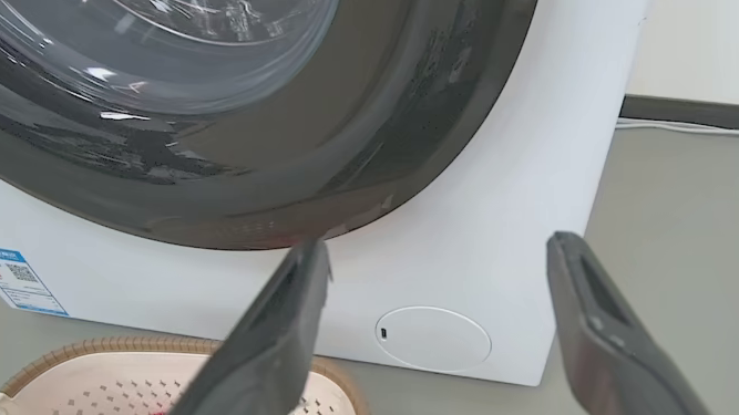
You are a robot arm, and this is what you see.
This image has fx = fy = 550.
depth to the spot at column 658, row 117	772mm
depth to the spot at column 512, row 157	353mm
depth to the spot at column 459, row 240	425mm
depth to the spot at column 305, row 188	359mm
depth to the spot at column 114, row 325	667mm
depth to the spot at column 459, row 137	298mm
